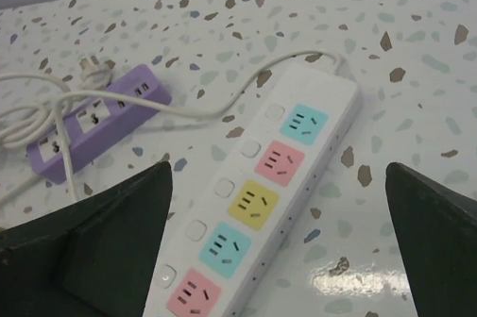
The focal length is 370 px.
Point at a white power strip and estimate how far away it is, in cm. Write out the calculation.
Position in the image: (212, 265)
Endpoints: (204, 192), (282, 238)
Size in the image = √((282 − 204)² + (238 − 192)²) = 91 px
True size ≈ 7.8 cm
Distance from the camera = focal length × true size ÷ size in the image = 370 × 7.8 ÷ 91 = 31.7 cm
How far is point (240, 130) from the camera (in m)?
0.382
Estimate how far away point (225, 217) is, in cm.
30.7
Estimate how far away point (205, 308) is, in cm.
27.4
